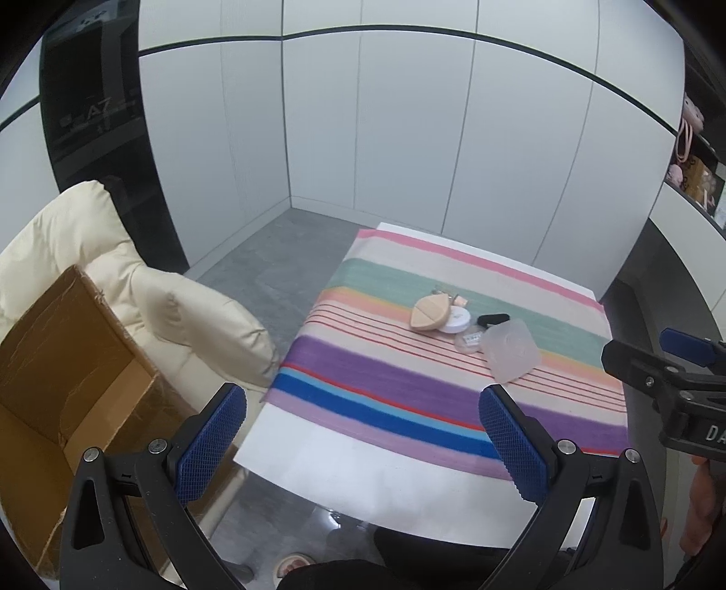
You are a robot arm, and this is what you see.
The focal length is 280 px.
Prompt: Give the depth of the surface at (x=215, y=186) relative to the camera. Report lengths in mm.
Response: 1015 mm

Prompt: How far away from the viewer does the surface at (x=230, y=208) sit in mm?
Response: 1157 mm

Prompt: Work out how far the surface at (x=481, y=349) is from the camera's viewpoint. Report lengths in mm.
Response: 378 mm

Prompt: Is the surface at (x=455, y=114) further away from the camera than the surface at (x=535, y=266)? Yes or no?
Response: no

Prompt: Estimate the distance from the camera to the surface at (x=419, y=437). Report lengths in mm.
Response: 293 mm

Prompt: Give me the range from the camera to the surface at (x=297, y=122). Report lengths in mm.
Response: 1165 mm

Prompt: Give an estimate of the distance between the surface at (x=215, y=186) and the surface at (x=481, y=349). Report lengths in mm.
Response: 1184 mm

